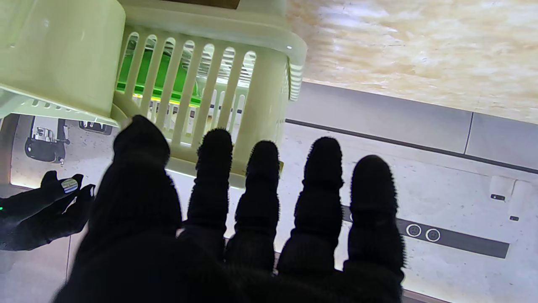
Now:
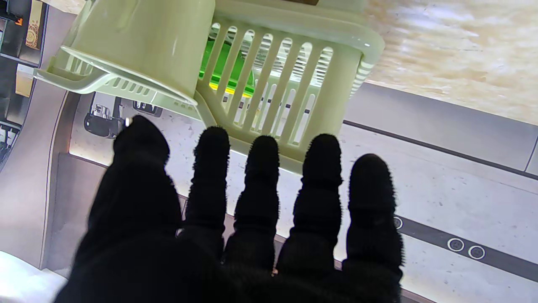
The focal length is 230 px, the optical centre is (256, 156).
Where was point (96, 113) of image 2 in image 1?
[37, 137]
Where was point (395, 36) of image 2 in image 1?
[325, 37]
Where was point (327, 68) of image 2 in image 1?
[252, 71]
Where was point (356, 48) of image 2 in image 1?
[278, 51]
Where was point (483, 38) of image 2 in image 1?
[402, 33]
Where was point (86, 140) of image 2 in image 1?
[29, 168]
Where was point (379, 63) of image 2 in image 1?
[318, 63]
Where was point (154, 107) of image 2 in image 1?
[102, 125]
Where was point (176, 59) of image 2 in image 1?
[79, 73]
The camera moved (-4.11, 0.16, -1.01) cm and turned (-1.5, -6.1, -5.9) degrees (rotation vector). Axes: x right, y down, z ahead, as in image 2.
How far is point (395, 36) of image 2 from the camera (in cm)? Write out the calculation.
Match in image 1: (325, 37)
Lens distortion: small
Without the rotation = (325, 37) rotated by (1.5, 6.1, 5.9) degrees = (367, 34)
Parallax in x = 367 - 395 = -28 px
Pixels from centre = 367 - 256 = 111 px
Depth = (focal length · move right - pixels from centre · move ahead) / parallax = (230 · (-4.11) - 111 · (-1.01)) / (-28) = (-945.3 - (-112.11)) / (-28) = -833.19 / (-28) = 29.8 cm
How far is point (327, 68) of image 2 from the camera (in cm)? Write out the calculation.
Match in image 1: (252, 71)
Lens distortion: small
Without the rotation = (252, 71) rotated by (1.5, 6.1, 5.9) degrees = (286, 65)
Parallax in x = 286 - 327 = -41 px
Pixels from centre = 286 - 256 = 30 px
Depth = (focal length · move right - pixels from centre · move ahead) / parallax = (230 · (-4.11) - 30 · (-1.01)) / (-41) = (-945.3 - (-30.3)) / (-41) = -915 / (-41) = 22.3 cm
